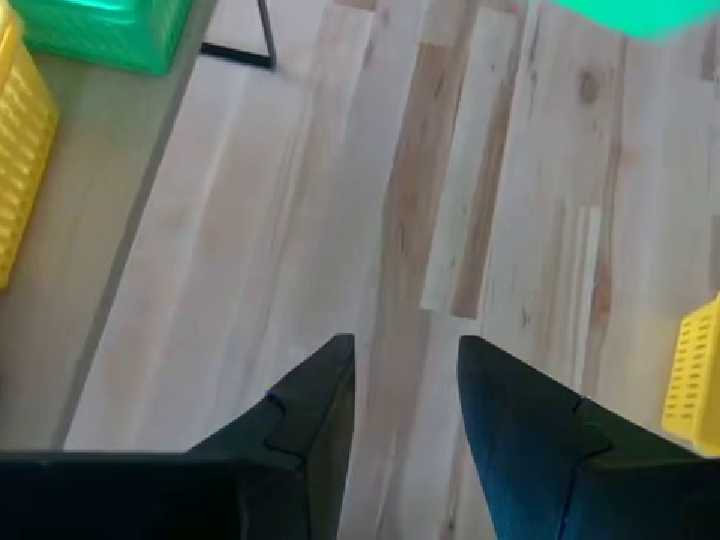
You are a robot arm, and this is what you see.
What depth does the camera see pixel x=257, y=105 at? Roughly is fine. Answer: 0.40 meters
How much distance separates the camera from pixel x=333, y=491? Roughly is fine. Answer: 0.08 meters
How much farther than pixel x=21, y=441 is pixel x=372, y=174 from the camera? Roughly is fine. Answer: 0.19 meters
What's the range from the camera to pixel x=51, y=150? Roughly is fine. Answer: 0.23 meters
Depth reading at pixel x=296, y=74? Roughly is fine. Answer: 0.41 meters
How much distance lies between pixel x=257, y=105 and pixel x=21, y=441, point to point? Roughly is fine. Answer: 0.29 meters
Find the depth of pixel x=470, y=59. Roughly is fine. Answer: 0.42 meters
